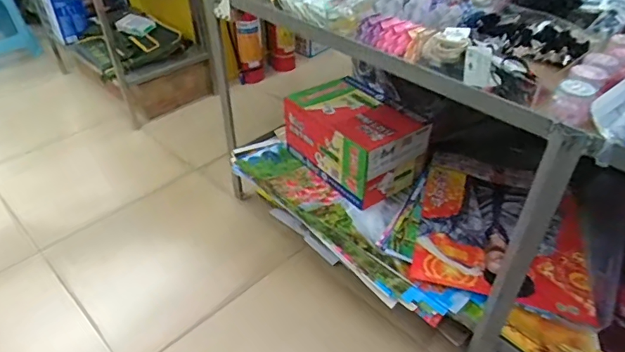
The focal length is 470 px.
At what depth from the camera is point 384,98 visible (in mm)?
1442

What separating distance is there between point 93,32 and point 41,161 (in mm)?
649

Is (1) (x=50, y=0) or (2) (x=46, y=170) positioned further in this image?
(1) (x=50, y=0)

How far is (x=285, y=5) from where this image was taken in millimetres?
1086

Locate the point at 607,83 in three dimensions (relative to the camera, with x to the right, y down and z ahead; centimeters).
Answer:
(48.7, -15.3, 76.7)

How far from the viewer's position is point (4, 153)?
2083mm

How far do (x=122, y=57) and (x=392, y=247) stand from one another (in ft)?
4.875

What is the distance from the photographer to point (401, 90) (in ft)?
4.762

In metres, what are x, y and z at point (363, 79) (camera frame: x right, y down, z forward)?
(0.177, -0.336, 1.626)

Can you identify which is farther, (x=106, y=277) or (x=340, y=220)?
(x=106, y=277)

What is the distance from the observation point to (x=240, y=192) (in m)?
1.662

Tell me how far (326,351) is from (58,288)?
815mm

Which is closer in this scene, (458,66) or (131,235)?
(458,66)

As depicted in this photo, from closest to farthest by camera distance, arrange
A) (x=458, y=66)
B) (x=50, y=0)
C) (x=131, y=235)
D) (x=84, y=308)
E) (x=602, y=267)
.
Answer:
(x=458, y=66)
(x=602, y=267)
(x=84, y=308)
(x=131, y=235)
(x=50, y=0)

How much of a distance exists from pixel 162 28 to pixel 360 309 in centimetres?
160.6

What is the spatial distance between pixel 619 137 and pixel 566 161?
0.285 ft

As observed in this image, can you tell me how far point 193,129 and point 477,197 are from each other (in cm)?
110.2

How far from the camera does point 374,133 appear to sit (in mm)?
1309

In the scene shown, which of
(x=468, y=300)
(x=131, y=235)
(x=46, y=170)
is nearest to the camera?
(x=468, y=300)

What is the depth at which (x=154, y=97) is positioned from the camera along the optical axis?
2.062 m

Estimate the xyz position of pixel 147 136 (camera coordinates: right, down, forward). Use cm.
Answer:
(-68.6, -16.4, 194.1)

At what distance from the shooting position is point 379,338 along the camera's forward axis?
4.103 feet

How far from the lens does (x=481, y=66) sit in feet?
2.513
